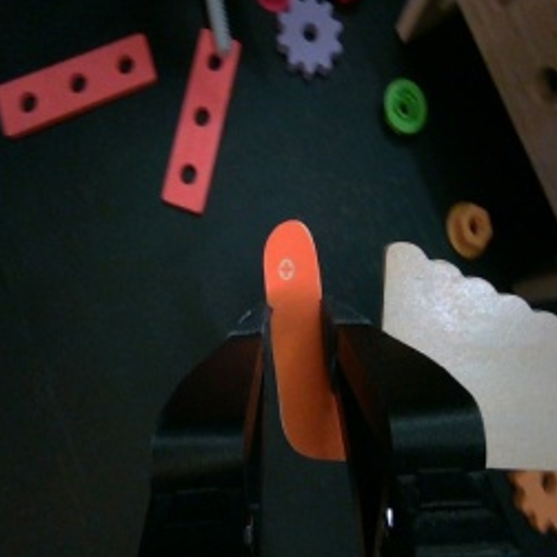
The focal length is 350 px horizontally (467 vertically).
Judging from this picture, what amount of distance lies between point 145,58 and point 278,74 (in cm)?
9.1

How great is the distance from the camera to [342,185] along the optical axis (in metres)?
0.24

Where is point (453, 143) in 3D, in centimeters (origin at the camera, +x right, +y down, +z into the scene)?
(12.8, -7.4, 25.1)

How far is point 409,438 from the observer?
0.234ft

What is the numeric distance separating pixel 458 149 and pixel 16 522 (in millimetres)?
327

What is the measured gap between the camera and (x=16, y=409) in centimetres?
19.8

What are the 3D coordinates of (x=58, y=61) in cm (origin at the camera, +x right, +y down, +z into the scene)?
(-14.8, -11.0, 23.2)

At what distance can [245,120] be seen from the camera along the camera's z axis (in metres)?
0.24

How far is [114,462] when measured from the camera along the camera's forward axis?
19.9 cm

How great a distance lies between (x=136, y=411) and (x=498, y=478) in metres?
0.23

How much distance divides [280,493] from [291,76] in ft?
0.68

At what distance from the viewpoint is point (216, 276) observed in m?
0.22

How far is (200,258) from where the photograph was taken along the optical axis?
0.22m

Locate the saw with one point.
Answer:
[469, 349]

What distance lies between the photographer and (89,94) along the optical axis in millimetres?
227
